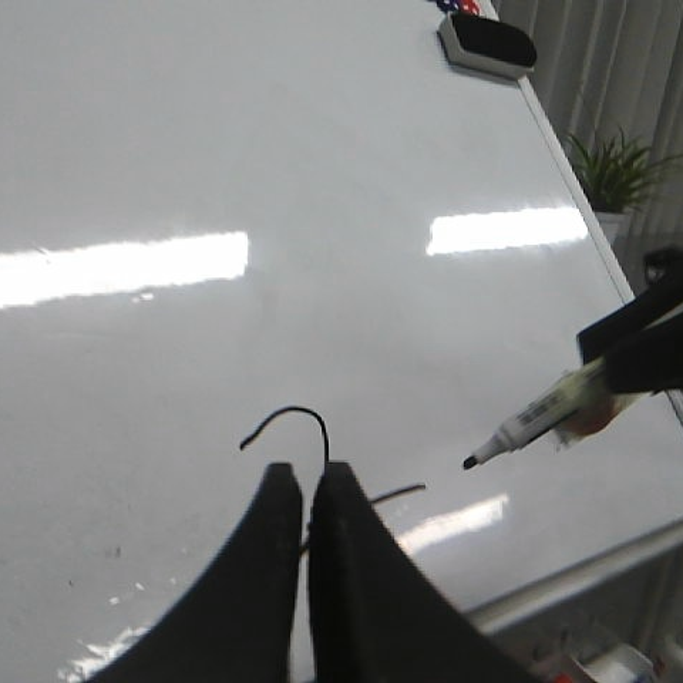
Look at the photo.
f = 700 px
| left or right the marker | right |
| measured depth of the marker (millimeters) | 304 |
